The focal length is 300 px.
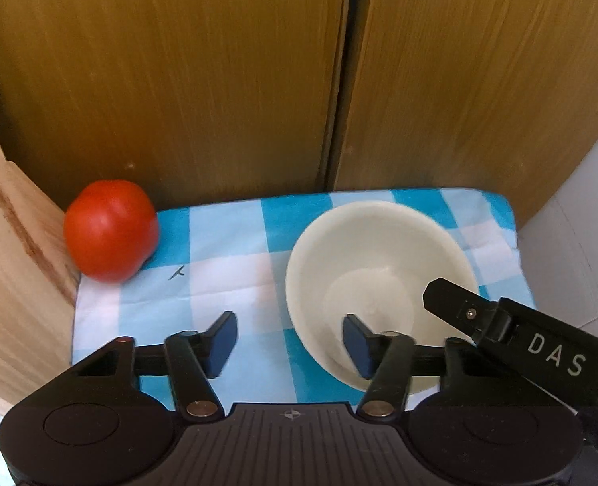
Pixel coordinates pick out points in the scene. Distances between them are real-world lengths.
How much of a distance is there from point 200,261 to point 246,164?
76mm

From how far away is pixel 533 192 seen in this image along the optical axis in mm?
298

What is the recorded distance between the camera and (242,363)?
0.166 meters

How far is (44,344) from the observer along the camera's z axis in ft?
0.400

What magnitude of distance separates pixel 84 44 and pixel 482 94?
0.253 m

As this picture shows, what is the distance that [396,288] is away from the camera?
18.9 cm

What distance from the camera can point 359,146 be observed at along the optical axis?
0.204 metres

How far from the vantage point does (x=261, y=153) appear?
0.199 meters

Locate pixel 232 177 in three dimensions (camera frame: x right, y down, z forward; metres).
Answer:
(-0.048, -0.048, 0.212)

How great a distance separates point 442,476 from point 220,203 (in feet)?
0.721

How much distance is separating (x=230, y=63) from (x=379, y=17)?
85 mm

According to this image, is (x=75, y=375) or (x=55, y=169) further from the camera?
(x=55, y=169)

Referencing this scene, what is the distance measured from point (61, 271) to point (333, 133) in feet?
0.705

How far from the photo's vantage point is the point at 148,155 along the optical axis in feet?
0.572

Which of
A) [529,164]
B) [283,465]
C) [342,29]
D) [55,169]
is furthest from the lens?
[529,164]

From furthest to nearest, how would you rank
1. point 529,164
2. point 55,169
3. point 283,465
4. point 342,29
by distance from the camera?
1. point 529,164
2. point 55,169
3. point 342,29
4. point 283,465

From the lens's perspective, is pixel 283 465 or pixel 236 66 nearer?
pixel 283 465

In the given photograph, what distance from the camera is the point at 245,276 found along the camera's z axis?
0.196 meters

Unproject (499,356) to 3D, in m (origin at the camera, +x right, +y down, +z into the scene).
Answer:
(0.068, 0.038, 0.078)

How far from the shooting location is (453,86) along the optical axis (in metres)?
0.162

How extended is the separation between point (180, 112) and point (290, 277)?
11.6cm

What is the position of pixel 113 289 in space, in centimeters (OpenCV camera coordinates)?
(-13.1, 3.3, 18.0)

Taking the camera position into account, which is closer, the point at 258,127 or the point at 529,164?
the point at 258,127
